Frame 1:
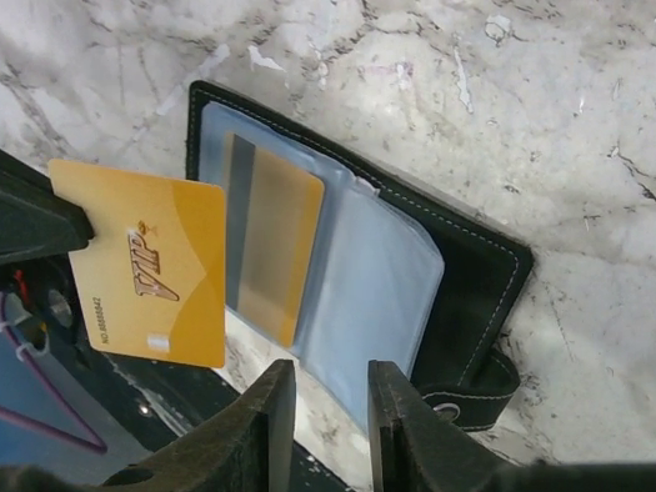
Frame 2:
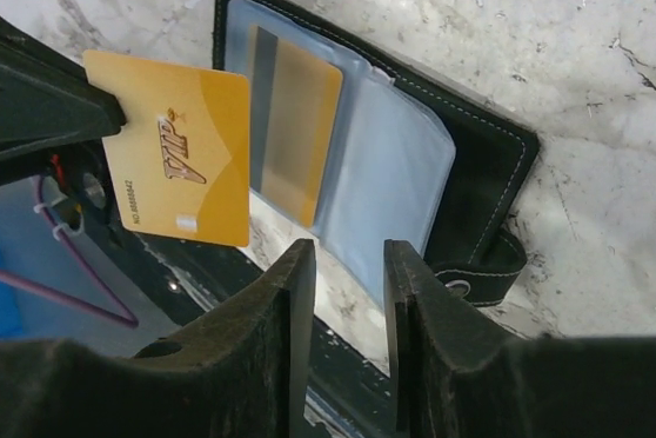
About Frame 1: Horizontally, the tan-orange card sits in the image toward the left.
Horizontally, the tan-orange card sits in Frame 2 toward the left.
